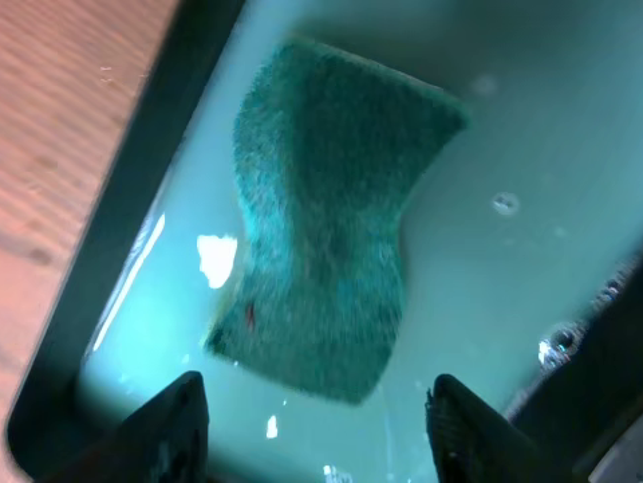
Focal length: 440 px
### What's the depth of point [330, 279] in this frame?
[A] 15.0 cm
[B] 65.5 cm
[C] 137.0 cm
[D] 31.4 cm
A

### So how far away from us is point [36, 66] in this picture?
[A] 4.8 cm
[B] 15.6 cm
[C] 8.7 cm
B

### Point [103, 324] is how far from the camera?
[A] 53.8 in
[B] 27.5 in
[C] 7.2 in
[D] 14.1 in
C

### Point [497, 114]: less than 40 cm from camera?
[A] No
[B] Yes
B

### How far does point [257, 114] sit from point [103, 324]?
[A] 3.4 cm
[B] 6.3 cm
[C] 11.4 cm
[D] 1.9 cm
C

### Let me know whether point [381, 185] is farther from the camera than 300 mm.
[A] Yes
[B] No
B

